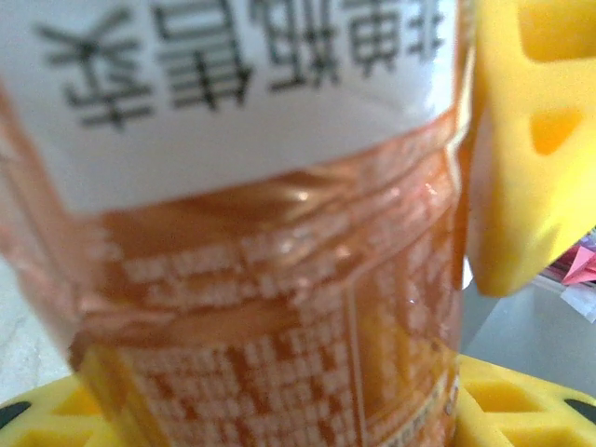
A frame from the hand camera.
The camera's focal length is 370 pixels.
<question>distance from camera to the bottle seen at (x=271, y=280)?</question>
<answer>The distance between the camera and the bottle seen at (x=271, y=280) comes out to 1.8 inches.</answer>
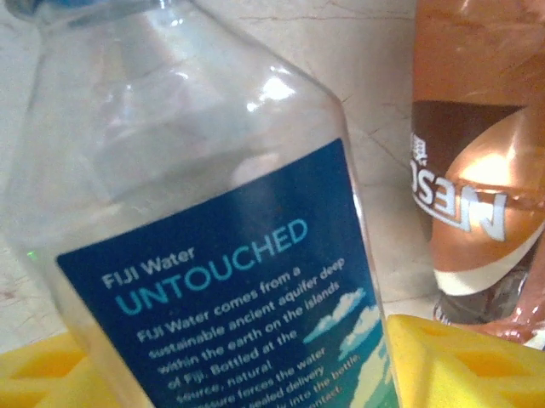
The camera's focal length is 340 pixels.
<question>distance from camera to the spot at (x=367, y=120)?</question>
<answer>The distance between the camera and the spot at (x=367, y=120) comes out to 4.1 inches.</answer>
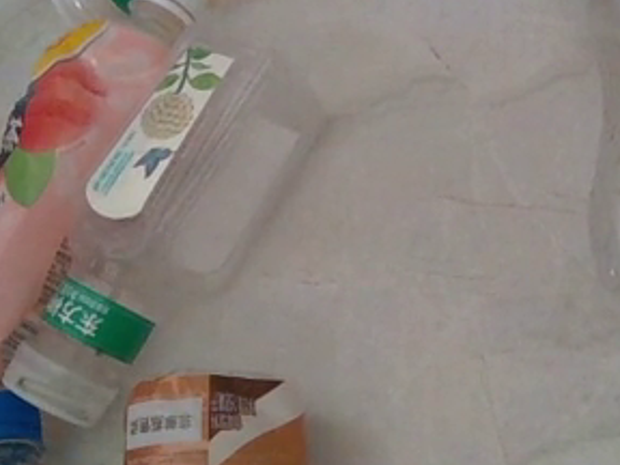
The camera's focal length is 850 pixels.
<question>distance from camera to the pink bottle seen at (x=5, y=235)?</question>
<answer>The distance between the camera and the pink bottle seen at (x=5, y=235) comes out to 13.8 inches.</answer>
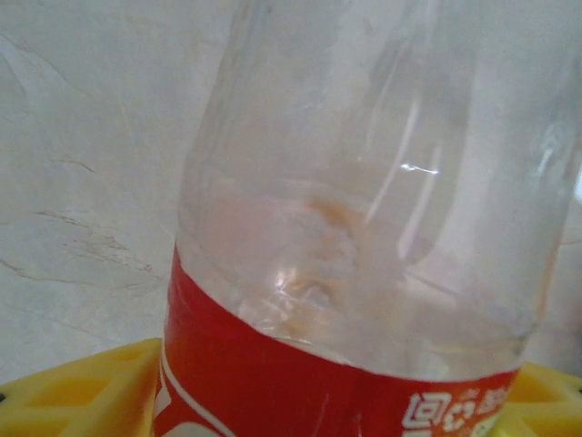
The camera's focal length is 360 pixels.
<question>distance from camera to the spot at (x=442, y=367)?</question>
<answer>The distance between the camera and the spot at (x=442, y=367) comes out to 2.8 inches.</answer>
